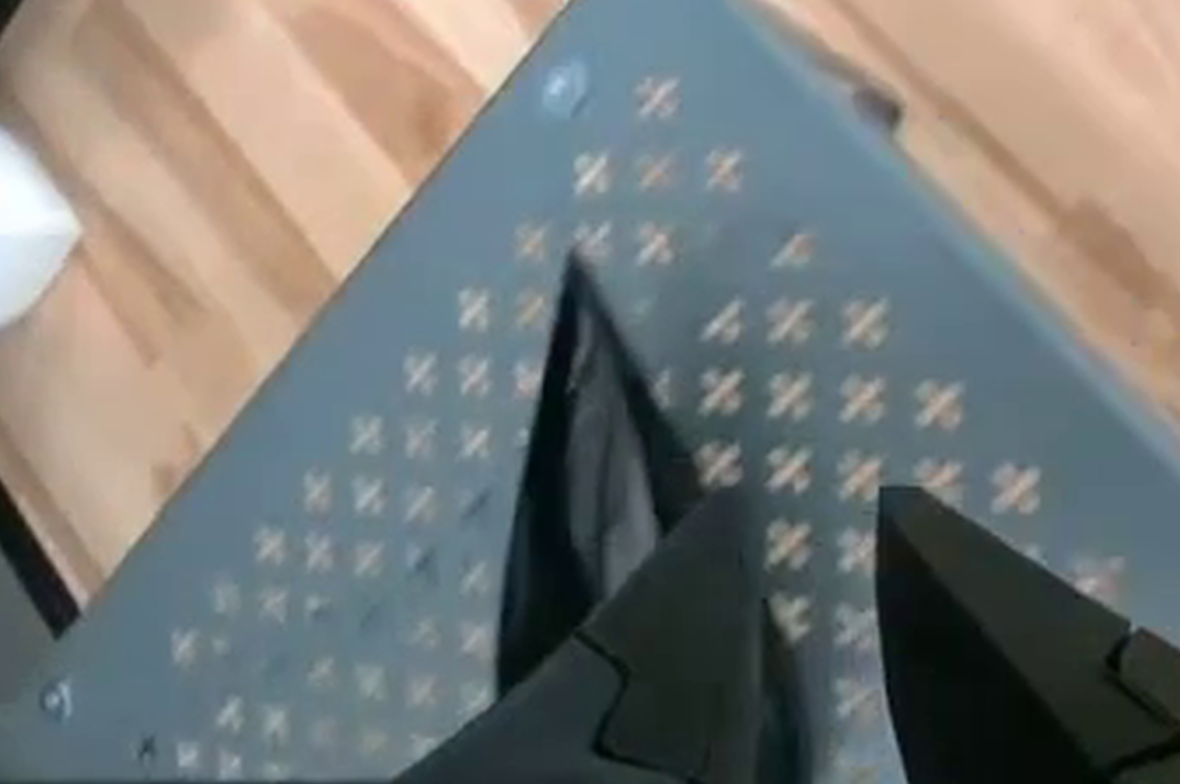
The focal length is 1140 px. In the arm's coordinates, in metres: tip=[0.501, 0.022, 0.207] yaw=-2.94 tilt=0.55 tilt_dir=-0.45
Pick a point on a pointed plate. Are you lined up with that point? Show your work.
Pointed plate: at (593, 446)
Where the gripper would land: (983, 472)
Offset right in the picture: about -0.059 m
Offset up in the picture: about 0.002 m
Picture right, in the arm's axes = (cos(yaw), sin(yaw)) = (cos(-2.94), sin(-2.94)) = (-0.980, -0.200)
Picture up, in the arm's axes = (-sin(yaw), cos(yaw)) = (0.200, -0.980)
Move = offset right * picture right + offset up * picture up = -0.059 * (-0.980, -0.200) + 0.002 * (0.200, -0.980) = (0.058, 0.010) m
New position = tip + move = (0.501, 0.022) + (0.058, 0.010) = (0.559, 0.032) m
Length of the move = sqrt(0.058^2 + 0.010^2) = 0.059 m
Lined up (within 0.02 m)? 0.059 >= 0.02, so no
